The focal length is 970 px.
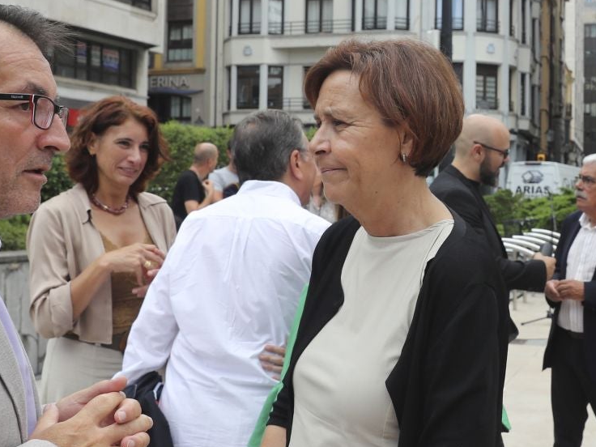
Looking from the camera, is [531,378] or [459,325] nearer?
[459,325]

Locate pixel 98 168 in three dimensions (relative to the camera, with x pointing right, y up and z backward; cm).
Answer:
(-79, 23, -414)

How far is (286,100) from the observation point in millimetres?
45156

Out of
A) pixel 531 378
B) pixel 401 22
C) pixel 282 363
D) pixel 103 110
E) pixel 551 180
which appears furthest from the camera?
pixel 401 22

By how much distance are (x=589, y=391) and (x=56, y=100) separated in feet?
13.5

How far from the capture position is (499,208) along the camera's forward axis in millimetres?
20649

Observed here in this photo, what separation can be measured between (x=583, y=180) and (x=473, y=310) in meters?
3.80

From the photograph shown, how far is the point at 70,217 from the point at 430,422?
2.36 meters

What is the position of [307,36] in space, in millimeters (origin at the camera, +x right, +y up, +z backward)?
(479, 8787, -46020)

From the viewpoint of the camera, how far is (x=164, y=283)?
3.42m

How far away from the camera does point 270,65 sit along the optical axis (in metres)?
46.6

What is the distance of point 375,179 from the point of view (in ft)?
7.24

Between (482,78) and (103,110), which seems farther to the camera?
(482,78)

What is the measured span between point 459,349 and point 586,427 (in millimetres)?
6739

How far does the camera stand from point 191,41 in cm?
4911

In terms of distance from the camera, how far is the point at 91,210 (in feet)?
13.6

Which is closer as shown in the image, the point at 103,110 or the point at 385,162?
the point at 385,162

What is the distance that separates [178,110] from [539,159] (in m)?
18.6

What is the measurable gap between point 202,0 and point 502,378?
47.9 metres

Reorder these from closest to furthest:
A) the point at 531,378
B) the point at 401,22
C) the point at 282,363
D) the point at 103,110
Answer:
the point at 282,363 → the point at 103,110 → the point at 531,378 → the point at 401,22

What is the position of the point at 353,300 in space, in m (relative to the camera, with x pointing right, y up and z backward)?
(0.13, -0.18, -2.27)

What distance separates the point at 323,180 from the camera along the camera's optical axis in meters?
2.25

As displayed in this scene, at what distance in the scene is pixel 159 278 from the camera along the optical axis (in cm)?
343
